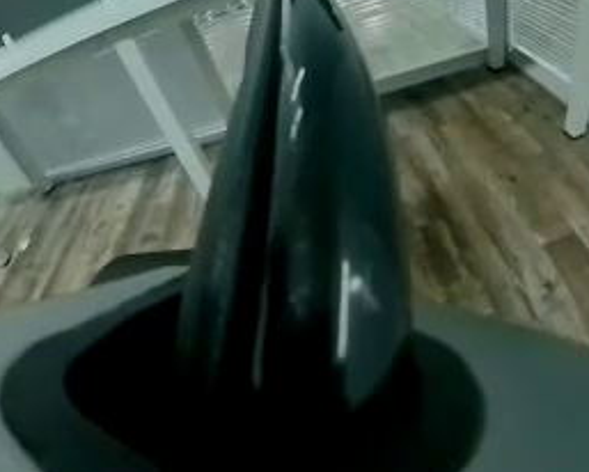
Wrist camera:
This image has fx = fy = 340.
> What's the distance to the spot at (532,191) from the camera position?
The spot at (532,191) sits about 0.90m away.
> From where the camera is, is the spot at (46,271) the more distant one compared to the spot at (147,168)?
no
> I'd like to know how much farther the spot at (37,152) is than the spot at (443,58) from where the camera is.
Something like 0.20m.
> am i right that the spot at (124,104) is further from camera than the spot at (415,170)
yes
> how far the spot at (124,104) from the spot at (147,168)
About 0.32m.
